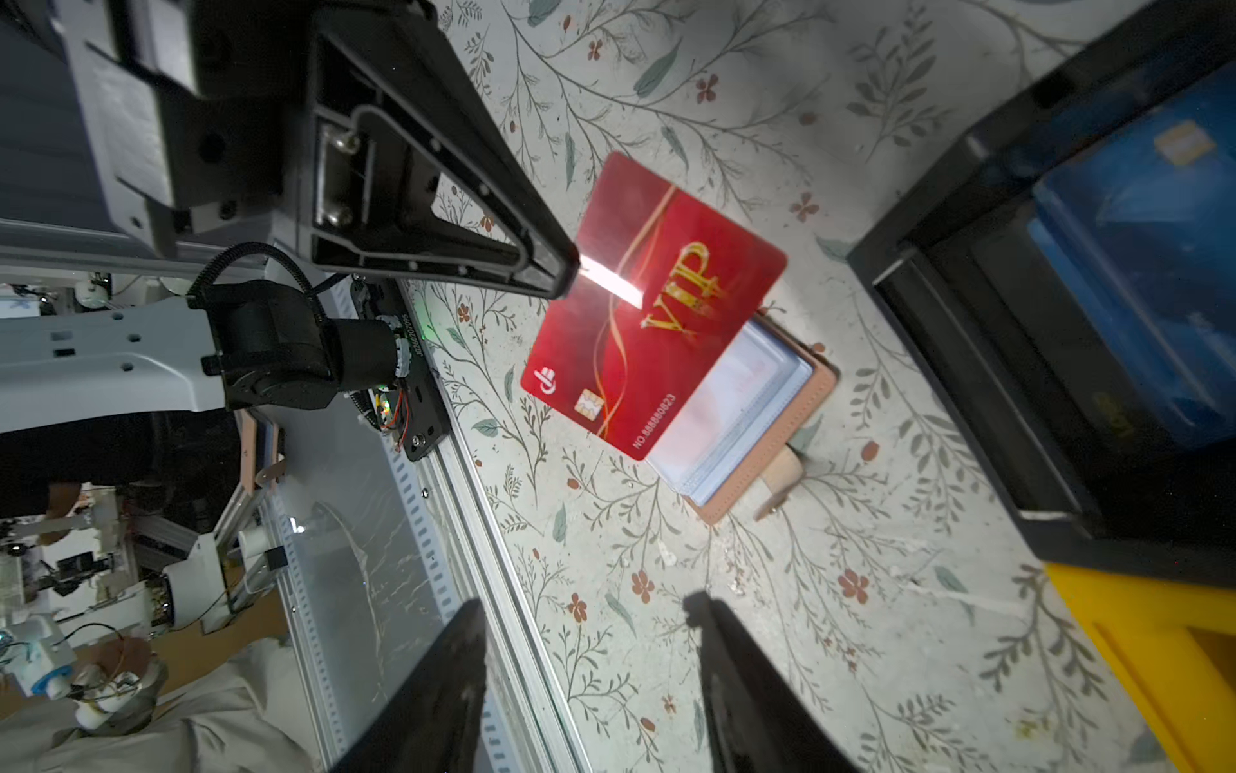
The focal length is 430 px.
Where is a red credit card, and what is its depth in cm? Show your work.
Location: (676, 280)
Edges: (571, 418), (702, 203)
Size in pixels = √((702 - 571)² + (418 - 203)²) = 252 px
Physical size ≈ 7.8 cm
Depth = focal length × physical size / size in pixels = 430 × 7.8 / 252 = 13.3 cm
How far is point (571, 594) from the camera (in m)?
0.322
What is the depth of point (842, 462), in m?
0.209
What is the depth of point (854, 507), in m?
0.208
